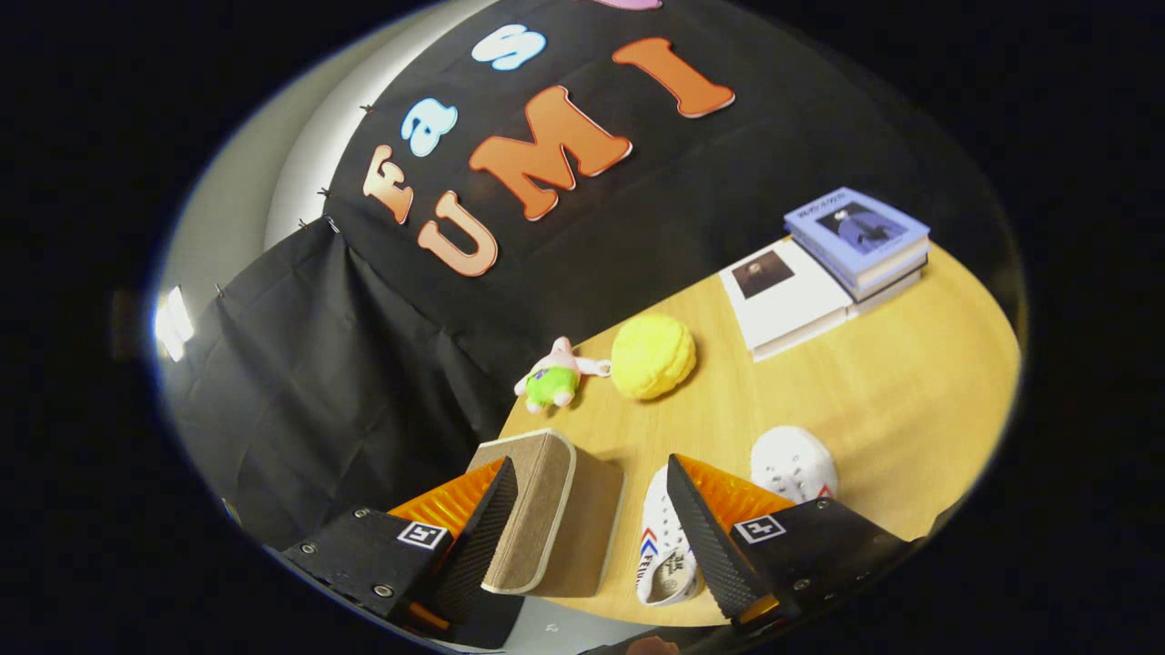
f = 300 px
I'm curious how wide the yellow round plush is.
The width of the yellow round plush is 13.9 centimetres.
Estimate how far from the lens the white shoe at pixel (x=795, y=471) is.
The camera is separated from the white shoe at pixel (x=795, y=471) by 21.7 centimetres.
